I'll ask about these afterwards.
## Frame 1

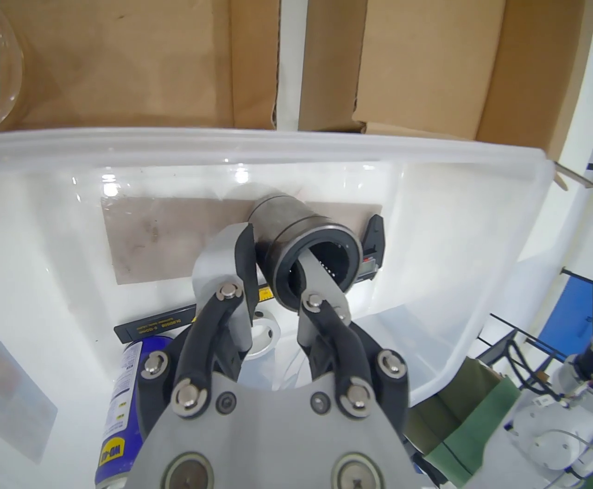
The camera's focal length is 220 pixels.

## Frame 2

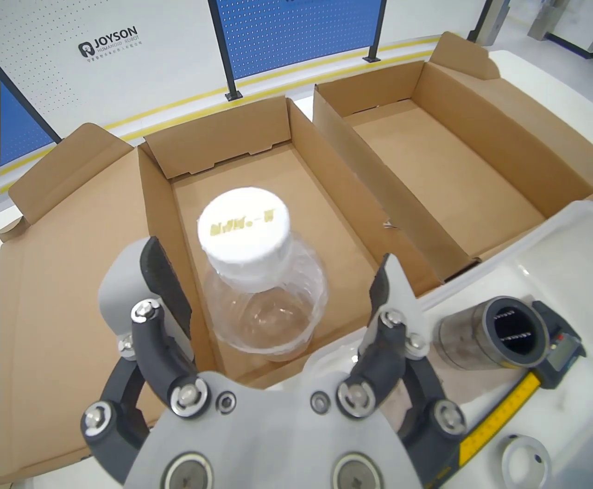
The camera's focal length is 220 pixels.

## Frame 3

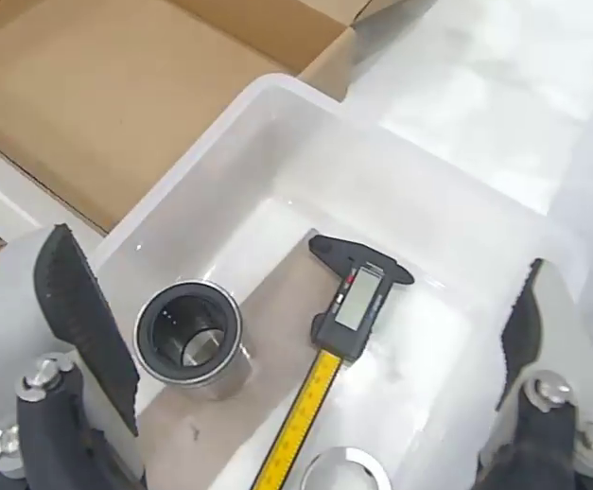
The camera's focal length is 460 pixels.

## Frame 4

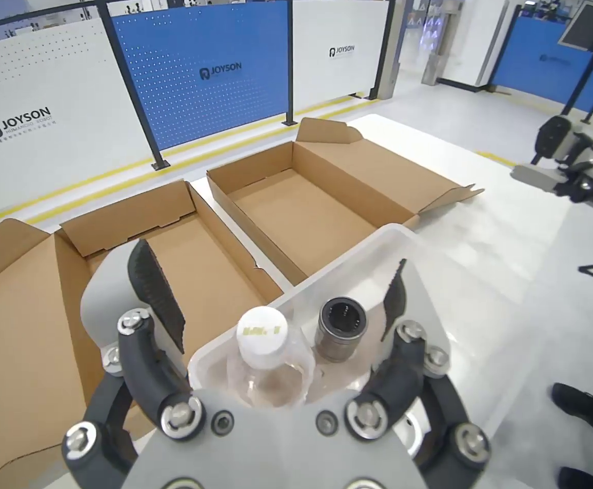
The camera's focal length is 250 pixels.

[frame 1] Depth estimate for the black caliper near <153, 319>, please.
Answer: 16.0 cm.
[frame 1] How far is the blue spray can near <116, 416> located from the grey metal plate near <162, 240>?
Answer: 10.5 cm.
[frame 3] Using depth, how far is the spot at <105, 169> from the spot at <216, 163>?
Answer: 13.3 cm.
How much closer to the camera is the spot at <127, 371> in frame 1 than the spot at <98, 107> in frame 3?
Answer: 22.1 cm.
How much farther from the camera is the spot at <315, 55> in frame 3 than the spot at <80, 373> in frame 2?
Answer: 17.3 cm.
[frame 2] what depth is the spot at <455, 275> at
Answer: 20.7 cm.
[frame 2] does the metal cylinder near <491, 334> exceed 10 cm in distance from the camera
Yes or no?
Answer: Yes.
